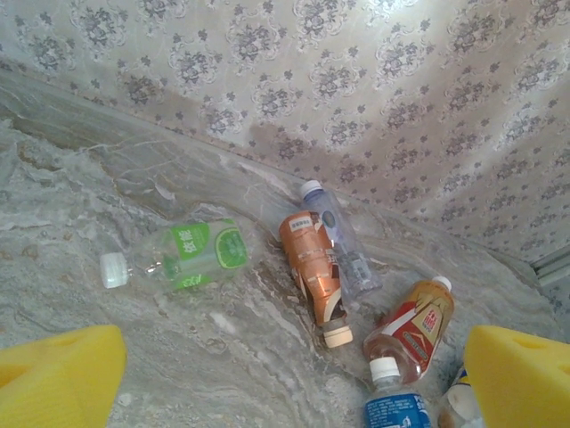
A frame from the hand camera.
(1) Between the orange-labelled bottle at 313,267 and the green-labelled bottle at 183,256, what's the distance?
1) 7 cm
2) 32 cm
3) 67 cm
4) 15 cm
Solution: 4
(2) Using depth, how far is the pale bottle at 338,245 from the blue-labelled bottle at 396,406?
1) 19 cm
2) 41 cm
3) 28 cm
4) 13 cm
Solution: 1
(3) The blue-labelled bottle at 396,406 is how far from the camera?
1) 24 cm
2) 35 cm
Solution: 2
